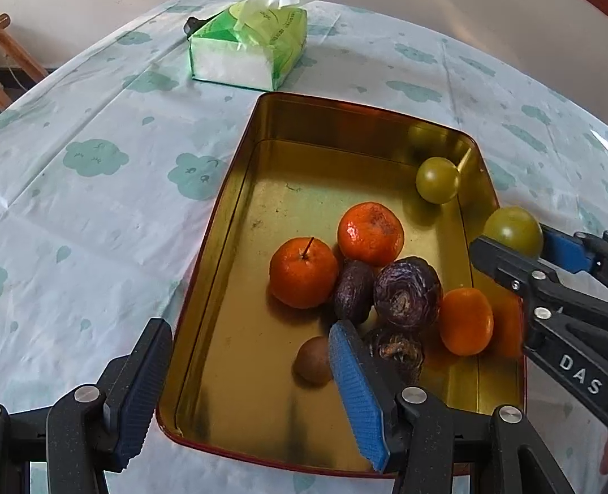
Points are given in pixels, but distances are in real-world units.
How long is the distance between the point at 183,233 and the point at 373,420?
0.183m

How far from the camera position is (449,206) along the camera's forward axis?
0.270m

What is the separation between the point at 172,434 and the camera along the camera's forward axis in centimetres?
11.6

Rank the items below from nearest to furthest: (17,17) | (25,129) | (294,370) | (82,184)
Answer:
(294,370)
(82,184)
(25,129)
(17,17)

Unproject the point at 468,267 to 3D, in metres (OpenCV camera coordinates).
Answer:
(0.124, 0.016, 0.240)

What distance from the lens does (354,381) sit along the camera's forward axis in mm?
93

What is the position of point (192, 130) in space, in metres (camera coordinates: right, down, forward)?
(-0.095, -0.102, 0.280)

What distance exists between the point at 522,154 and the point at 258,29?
321 mm

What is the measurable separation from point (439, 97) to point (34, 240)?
17.25 inches

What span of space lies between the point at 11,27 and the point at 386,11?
5.507ft

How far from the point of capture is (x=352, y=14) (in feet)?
1.635

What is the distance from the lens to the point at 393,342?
17.4 centimetres

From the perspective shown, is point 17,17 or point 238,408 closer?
point 238,408

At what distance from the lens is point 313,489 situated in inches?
5.90

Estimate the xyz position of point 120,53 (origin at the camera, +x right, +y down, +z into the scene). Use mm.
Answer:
(-232, -256, 358)

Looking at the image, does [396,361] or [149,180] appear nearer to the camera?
[396,361]

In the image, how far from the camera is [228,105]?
306mm

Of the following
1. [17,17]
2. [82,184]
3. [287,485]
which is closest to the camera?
[287,485]

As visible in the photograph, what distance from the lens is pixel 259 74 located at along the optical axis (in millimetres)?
310

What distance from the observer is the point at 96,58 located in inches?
13.76

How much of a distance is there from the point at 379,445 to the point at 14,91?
2.064 m

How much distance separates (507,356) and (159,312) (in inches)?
8.06

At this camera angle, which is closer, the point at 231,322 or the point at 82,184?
the point at 231,322
